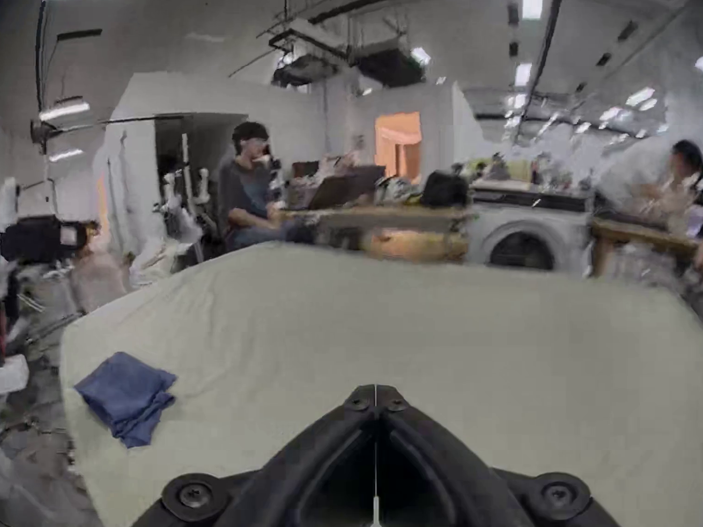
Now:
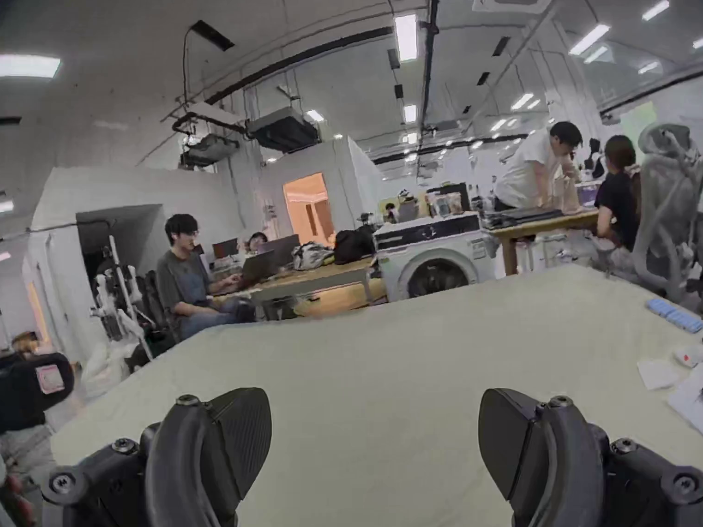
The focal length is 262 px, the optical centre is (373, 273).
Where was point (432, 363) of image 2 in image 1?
[513, 356]
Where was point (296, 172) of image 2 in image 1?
[392, 107]
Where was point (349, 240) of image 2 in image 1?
[442, 184]
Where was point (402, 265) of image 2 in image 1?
[492, 227]
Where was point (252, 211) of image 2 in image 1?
[340, 137]
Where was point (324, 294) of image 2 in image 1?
[398, 235]
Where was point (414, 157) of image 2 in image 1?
[517, 121]
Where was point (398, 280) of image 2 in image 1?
[482, 242]
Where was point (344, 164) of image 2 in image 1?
[444, 111]
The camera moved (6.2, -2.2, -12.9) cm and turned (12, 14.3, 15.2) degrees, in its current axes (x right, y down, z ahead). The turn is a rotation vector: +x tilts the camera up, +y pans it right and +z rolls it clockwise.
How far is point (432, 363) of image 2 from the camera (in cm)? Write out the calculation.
In image 1: (513, 356)
Lens distortion: too large to triangulate
Depth ≈ 60.2 cm
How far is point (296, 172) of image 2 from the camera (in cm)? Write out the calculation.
In image 1: (392, 107)
Lens distortion: too large to triangulate
Depth ≈ 611.2 cm
